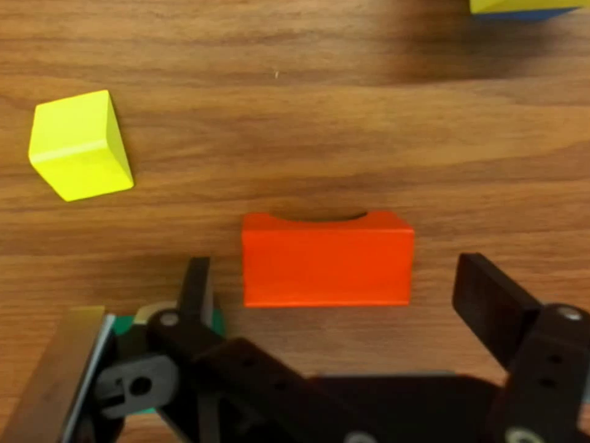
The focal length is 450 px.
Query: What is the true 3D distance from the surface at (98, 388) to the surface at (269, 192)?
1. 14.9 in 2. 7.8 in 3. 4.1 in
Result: 3
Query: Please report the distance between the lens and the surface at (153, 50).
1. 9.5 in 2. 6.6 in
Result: 2
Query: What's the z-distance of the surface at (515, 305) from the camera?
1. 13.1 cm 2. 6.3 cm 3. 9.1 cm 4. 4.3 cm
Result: 1
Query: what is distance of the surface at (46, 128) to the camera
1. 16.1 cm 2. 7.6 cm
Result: 1
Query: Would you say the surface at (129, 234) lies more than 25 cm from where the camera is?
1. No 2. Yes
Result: 1
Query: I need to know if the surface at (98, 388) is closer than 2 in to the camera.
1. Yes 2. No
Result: 2
